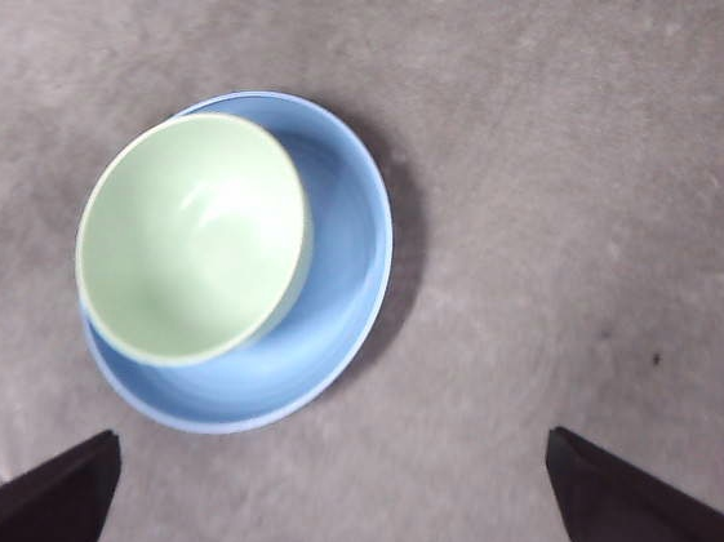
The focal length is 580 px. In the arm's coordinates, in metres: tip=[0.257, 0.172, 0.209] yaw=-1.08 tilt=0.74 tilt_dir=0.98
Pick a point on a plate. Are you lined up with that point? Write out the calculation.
Plate: pixel (347, 258)
Where the gripper would land if lowered vertically: (476, 460)
Gap right in the image ~ -0.063 m
Gap up in the image ~ 0.109 m
Image right, in the arm's axes = (cos(yaw), sin(yaw)) = (cos(-1.08), sin(-1.08)) = (0.471, -0.882)
Image up, in the arm's axes = (-sin(yaw), cos(yaw)) = (0.882, 0.471)
Move = gap right * image right + gap up * image up = -0.063 * (0.471, -0.882) + 0.109 * (0.882, 0.471) = (0.066, 0.107) m
Goal = tip + move = (0.257, 0.172) + (0.066, 0.107) = (0.323, 0.279) m
Distance to move = sqrt(0.066**2 + 0.107**2) = 0.126 m
Lined up (within 0.02 m)? 0.126 >= 0.02, so no
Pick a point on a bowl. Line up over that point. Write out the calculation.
Bowl: pixel (191, 232)
Where the gripper would land if lowered vertically: (476, 460)
Gap right in the image ~ -0.161 m
Gap up in the image ~ 0.132 m
Image right, in the arm's axes = (cos(yaw), sin(yaw)) = (cos(-1.08), sin(-1.08)) = (0.471, -0.882)
Image up, in the arm's axes = (-sin(yaw), cos(yaw)) = (0.882, 0.471)
Move = gap right * image right + gap up * image up = -0.161 * (0.471, -0.882) + 0.132 * (0.882, 0.471) = (0.041, 0.204) m
Goal = tip + move = (0.257, 0.172) + (0.041, 0.204) = (0.298, 0.376) m
Distance to move = sqrt(0.041**2 + 0.204**2) = 0.208 m
Lined up to begin with (within 0.02 m)? 0.208 >= 0.02, so no
